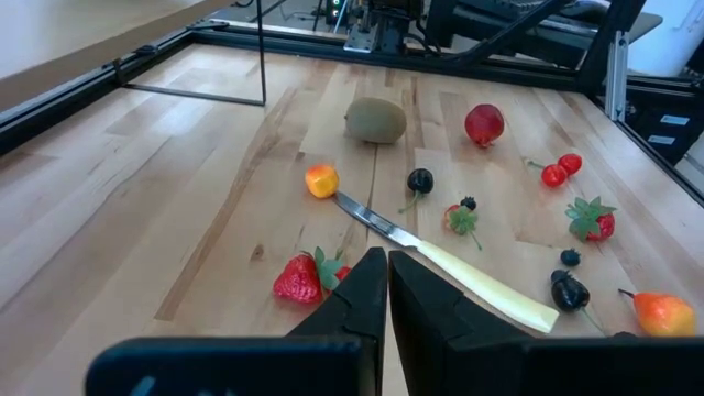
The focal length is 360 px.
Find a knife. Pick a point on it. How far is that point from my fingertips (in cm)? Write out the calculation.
Where the fingertips would meet: pixel (388, 264), depth ≈ 11.0 cm
Knife: pixel (521, 308), depth ≈ 24.6 cm
Ahead = object depth − fingertip depth = 24.6 − 11.0 = 13.6 cm
Right of the fingertips ≈ 10.6 cm
Down from the fingertips ≈ 5.5 cm
Distance = √(ahead² + right² + down²) = √(13.6² + 10.6² + 5.5²) = 18.1 cm
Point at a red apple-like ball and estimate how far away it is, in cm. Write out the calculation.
Position in the image: (482, 121)
Opposite edges: (469, 137), (499, 111)
Apparent size = √((499 − 469)² + (137 − 111)²) = 40 px
Actual size ≈ 4.6 cm
Distance from the camera = focal length × actual size ÷ apparent size = 360 × 4.6 ÷ 40 = 41.4 cm
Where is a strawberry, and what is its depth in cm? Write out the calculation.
Position in the image: (592, 224)
Opposite edges: (590, 202), (590, 240)
Apparent size = 240 − 202 = 38 px
Actual size ≈ 3.4 cm
Distance from the camera = focal length × actual size ÷ apparent size = 360 × 3.4 ÷ 38 = 32.2 cm
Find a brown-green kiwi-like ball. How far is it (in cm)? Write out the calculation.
Position in the image: (375, 117)
Opposite edges: (347, 114), (405, 126)
Apparent size = √((405 − 347)² + (126 − 114)²) = 59 px
Actual size ≈ 6.9 cm
Distance from the camera = focal length × actual size ÷ apparent size = 360 × 6.9 ÷ 59 = 42.1 cm
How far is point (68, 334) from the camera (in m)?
0.213
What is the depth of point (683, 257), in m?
0.320
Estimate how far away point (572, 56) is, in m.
0.714
